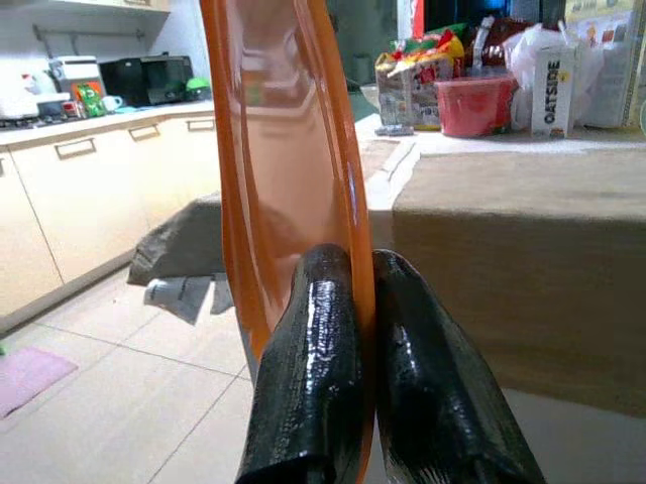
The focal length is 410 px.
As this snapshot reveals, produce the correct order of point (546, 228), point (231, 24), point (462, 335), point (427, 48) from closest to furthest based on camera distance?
1. point (462, 335)
2. point (231, 24)
3. point (546, 228)
4. point (427, 48)

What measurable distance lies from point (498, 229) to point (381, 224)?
0.097 meters

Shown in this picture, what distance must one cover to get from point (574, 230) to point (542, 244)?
2.4 cm

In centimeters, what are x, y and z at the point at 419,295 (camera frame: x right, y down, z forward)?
(1.6, 1.0, 7.0)

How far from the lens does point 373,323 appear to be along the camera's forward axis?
7.0 cm

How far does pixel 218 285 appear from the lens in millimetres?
466

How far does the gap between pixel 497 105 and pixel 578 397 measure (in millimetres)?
412

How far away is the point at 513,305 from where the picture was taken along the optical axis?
0.348 m

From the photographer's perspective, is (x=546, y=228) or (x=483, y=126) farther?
(x=483, y=126)

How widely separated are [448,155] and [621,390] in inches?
11.98

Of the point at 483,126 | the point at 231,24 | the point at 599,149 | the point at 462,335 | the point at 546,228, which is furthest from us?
the point at 483,126

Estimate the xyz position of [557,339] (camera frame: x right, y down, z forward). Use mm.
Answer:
(200, 88, 347)

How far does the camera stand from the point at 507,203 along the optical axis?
33.4cm

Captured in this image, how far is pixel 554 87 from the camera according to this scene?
1.786 feet

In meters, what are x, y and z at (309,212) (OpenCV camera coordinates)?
(-0.005, -0.008, 0.144)

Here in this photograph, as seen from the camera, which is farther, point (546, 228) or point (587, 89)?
point (587, 89)

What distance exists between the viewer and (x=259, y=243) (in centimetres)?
20.5

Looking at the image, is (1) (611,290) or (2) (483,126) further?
(2) (483,126)

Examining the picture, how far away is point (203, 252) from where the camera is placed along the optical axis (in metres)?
0.456

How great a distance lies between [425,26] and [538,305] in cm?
70.5

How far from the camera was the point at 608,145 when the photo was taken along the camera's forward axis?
50.0cm

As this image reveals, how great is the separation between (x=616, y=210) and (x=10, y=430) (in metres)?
1.509

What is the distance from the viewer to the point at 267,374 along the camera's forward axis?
6.1 cm
